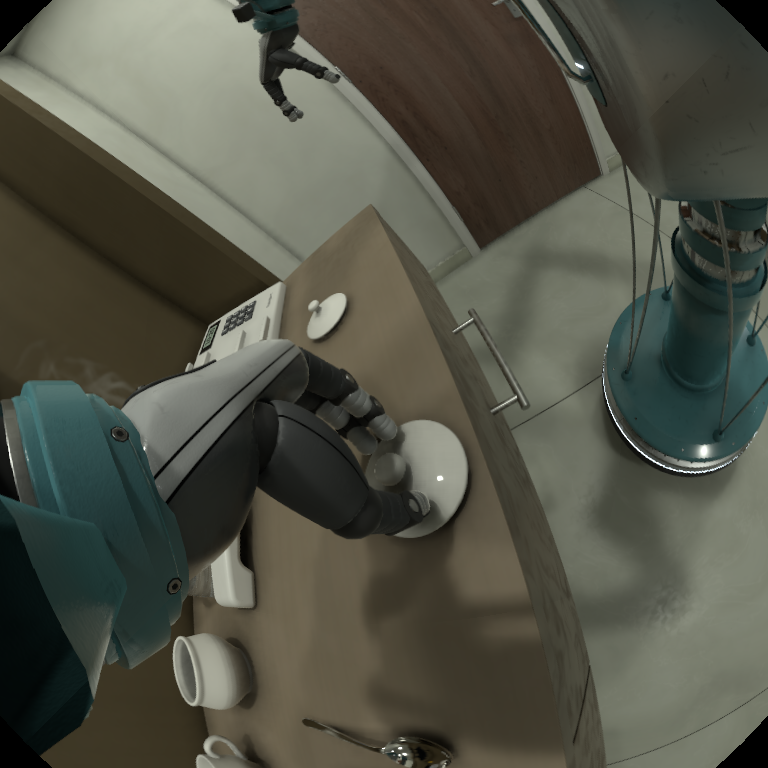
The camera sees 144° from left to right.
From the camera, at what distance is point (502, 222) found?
1285 mm

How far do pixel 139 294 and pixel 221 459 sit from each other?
0.679 meters

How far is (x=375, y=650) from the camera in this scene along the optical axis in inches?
5.78

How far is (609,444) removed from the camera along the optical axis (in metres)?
0.697

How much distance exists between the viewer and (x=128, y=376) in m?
0.404

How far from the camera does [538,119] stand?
2.858 feet

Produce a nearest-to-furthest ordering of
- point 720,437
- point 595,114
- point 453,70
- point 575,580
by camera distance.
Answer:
point 720,437 → point 575,580 → point 453,70 → point 595,114

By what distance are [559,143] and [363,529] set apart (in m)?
1.685

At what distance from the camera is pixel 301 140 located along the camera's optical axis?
886 millimetres

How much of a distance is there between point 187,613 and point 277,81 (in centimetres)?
81.4

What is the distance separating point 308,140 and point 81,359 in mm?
1080

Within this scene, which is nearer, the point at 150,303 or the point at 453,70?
the point at 150,303

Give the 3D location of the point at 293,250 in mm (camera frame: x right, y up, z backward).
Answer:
(-409, 603, -1250)

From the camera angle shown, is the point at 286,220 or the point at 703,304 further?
the point at 286,220

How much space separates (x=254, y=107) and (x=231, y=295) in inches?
34.06

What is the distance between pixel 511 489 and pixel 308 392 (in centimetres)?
15.7

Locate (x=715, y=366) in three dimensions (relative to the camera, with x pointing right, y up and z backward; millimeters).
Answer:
(591, 31, -312)

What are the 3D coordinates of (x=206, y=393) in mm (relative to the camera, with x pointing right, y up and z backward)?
(-44, -2, -66)

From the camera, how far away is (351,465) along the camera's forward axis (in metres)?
0.094

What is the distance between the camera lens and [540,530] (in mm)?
223

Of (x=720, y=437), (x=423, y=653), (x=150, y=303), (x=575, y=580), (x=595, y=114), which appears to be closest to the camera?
(x=423, y=653)

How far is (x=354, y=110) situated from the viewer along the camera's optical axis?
0.826 meters

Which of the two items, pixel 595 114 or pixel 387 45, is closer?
pixel 387 45
